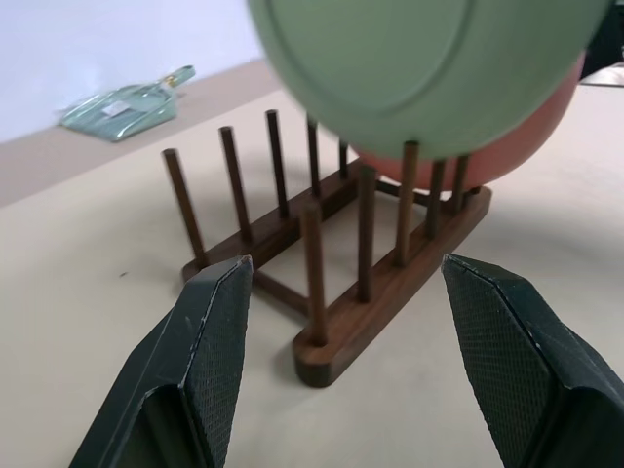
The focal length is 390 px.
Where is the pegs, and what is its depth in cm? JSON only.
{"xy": [233, 184], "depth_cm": 24.5}
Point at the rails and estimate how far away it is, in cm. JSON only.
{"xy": [390, 292], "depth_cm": 21.5}
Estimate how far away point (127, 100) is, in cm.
56.2
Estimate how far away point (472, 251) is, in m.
0.266
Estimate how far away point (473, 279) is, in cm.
8.6
